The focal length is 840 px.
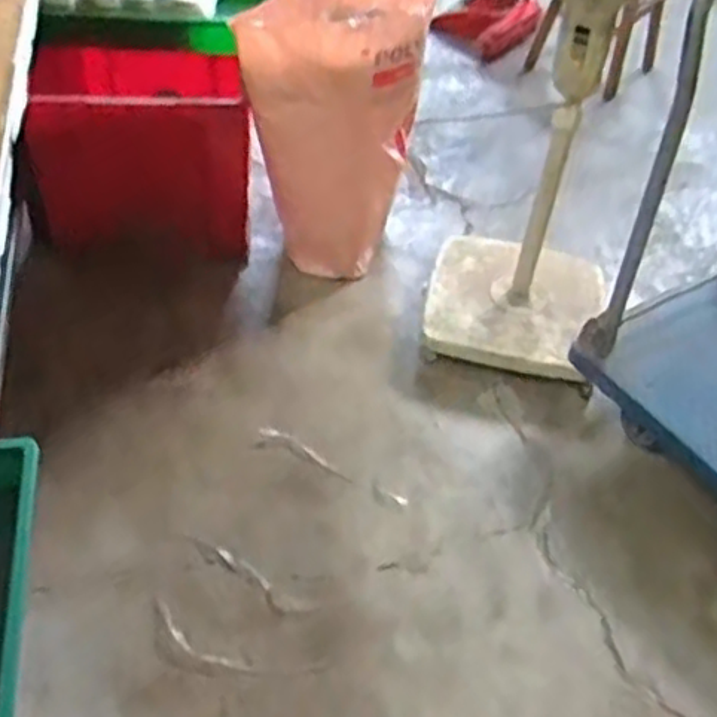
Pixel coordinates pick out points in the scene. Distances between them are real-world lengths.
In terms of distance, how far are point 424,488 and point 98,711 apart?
60.2cm

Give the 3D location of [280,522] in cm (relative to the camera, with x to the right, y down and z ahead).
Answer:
(-12.6, 26.5, 136.0)

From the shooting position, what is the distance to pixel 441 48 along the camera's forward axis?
2774mm

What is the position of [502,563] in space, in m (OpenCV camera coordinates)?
(0.226, 0.323, 1.323)

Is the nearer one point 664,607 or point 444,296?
point 664,607

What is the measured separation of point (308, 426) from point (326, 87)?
636 mm

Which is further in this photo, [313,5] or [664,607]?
[313,5]

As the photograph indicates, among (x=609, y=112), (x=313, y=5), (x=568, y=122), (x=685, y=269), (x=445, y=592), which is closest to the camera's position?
(x=445, y=592)

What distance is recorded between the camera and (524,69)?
2.595 meters

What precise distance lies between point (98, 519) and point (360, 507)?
426mm

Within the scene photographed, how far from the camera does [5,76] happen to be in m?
0.869

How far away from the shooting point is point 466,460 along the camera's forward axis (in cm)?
147.9

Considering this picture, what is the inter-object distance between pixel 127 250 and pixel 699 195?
4.821 ft

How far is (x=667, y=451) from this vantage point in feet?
4.635

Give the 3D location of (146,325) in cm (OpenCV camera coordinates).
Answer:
(-42.0, -6.6, 167.9)

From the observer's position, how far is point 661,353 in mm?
1513

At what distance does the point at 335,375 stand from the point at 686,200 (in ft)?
3.839

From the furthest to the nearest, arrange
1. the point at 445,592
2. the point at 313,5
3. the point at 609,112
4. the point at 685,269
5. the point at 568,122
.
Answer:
the point at 609,112 > the point at 685,269 > the point at 313,5 > the point at 568,122 > the point at 445,592

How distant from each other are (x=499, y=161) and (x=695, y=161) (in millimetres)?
517

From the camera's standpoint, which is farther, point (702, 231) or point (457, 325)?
point (702, 231)

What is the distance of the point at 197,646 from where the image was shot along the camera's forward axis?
3.962 ft

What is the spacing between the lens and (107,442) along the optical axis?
153.2cm

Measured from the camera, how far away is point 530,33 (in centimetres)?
264.4
